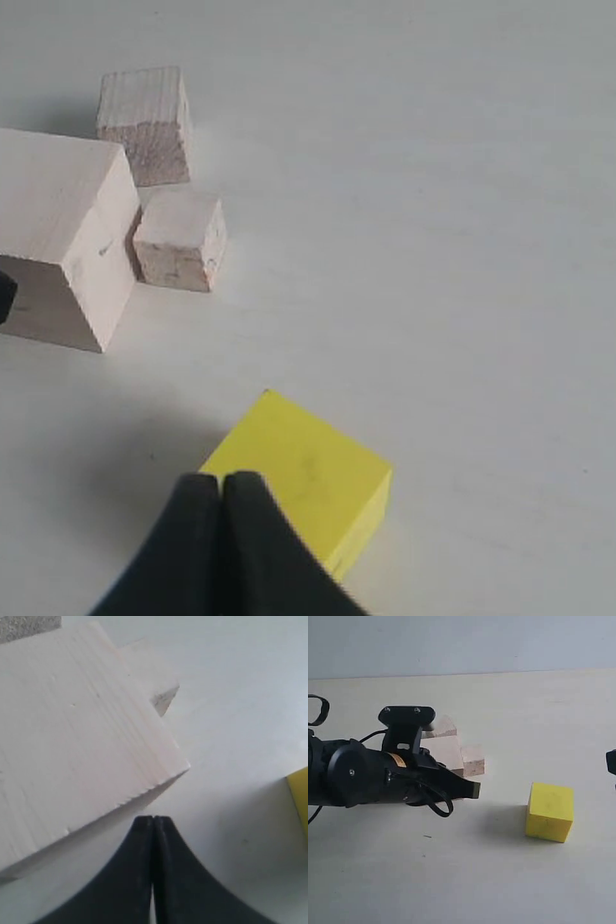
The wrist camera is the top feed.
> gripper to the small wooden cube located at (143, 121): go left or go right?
left
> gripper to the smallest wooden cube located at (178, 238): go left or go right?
left
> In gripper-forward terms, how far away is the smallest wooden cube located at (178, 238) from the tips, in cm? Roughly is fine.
27
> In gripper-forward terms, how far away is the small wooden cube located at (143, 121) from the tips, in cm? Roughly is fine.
33
